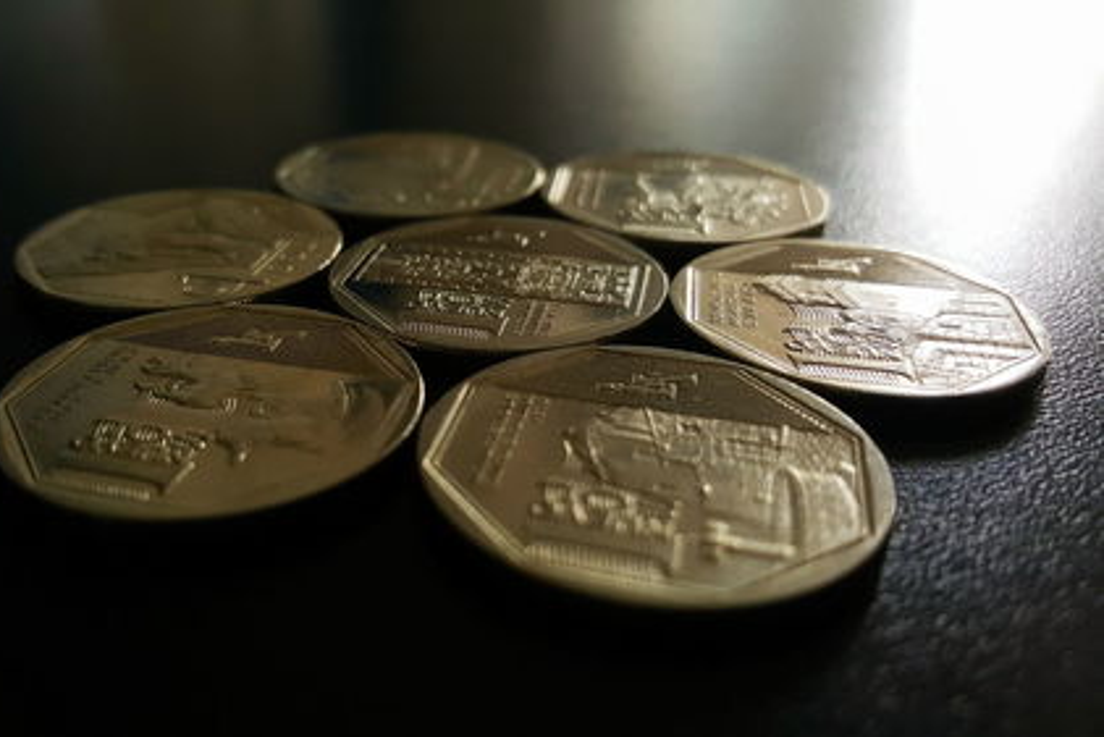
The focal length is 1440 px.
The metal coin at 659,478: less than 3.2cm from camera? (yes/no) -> No.
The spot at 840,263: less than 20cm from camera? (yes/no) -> Yes.
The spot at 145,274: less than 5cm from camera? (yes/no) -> No.
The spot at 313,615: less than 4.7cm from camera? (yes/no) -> No.
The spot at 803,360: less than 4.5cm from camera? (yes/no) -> No.
